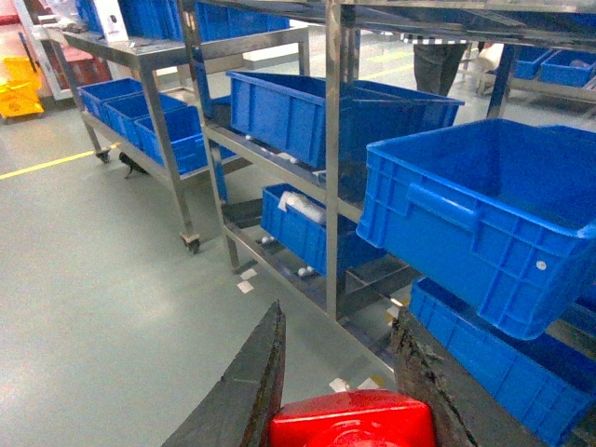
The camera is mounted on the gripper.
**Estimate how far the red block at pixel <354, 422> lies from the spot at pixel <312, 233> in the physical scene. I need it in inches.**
44.9 inches.

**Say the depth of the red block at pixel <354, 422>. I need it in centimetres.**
7.3 centimetres.

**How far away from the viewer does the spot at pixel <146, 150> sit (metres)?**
1.804 metres.

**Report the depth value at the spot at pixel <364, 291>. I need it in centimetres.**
114.6 centimetres.

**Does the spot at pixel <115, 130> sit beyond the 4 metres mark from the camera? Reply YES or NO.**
NO.

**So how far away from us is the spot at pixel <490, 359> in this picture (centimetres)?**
84.1 centimetres.

